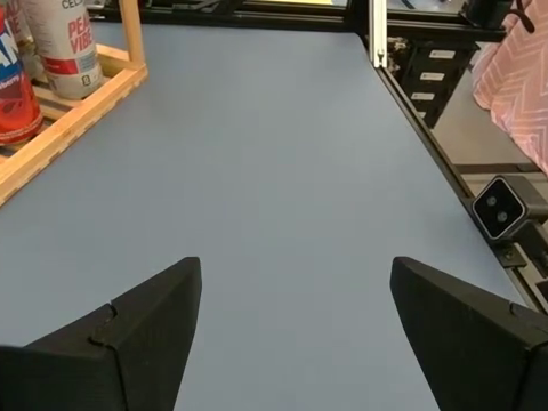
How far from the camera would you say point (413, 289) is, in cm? Point (413, 289) sits about 9cm away.
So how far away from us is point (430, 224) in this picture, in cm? Around 34cm.
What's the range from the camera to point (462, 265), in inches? The depth is 12in.
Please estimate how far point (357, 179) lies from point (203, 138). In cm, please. My estimate is 16cm.
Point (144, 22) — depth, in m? Depth: 0.54m.
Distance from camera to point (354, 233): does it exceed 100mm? Yes.
